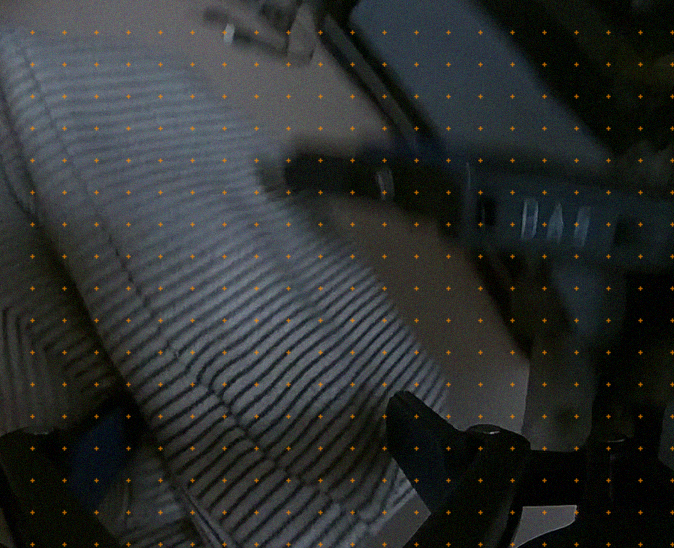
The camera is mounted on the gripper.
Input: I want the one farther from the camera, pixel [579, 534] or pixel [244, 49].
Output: As for pixel [579, 534] and pixel [244, 49], the farther away is pixel [244, 49].
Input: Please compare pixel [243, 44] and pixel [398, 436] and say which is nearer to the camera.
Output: Between pixel [243, 44] and pixel [398, 436], the one closer to the camera is pixel [398, 436].
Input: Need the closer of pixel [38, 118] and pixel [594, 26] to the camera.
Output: Of pixel [38, 118] and pixel [594, 26], the shallower in depth is pixel [38, 118].
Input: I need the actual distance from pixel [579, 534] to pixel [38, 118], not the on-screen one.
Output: Pixel [579, 534] and pixel [38, 118] are 0.153 m apart.
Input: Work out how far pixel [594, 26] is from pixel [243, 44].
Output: A straight line from pixel [594, 26] to pixel [243, 44] would be 0.268 m long.
